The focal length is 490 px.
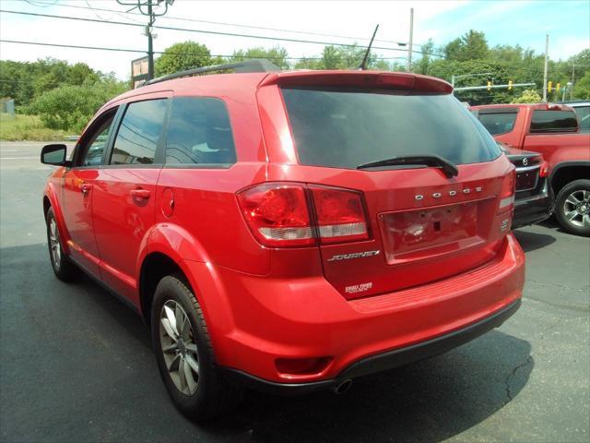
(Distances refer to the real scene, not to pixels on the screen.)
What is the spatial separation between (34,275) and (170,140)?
333cm

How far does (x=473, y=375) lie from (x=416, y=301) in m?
1.24

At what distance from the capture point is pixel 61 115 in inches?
1769

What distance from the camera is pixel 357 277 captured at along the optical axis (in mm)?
2086

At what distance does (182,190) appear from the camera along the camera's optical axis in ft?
8.07

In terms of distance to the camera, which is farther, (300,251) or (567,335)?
(567,335)

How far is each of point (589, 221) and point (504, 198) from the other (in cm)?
513

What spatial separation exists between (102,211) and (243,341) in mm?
1816

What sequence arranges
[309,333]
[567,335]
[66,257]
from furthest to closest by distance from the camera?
[66,257] > [567,335] > [309,333]

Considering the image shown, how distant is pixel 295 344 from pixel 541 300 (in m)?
3.32

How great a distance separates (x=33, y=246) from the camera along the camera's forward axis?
646 cm

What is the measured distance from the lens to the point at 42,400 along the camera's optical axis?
9.33ft

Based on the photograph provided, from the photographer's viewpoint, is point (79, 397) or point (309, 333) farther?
point (79, 397)

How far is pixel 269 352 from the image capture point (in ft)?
6.61

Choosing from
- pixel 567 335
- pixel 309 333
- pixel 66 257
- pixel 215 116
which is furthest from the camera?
pixel 66 257

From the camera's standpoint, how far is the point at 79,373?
314cm

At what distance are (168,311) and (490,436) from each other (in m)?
1.77

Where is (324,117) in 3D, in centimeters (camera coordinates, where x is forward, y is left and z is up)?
(222, -14, 47)

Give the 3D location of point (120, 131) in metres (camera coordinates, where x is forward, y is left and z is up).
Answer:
(3.48, 1.23, 0.63)

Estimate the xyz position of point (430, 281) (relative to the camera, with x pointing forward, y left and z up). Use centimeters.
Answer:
(235, -65, -28)

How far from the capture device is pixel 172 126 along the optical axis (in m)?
2.84

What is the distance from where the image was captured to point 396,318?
6.89 feet

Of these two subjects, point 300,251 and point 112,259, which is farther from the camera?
point 112,259
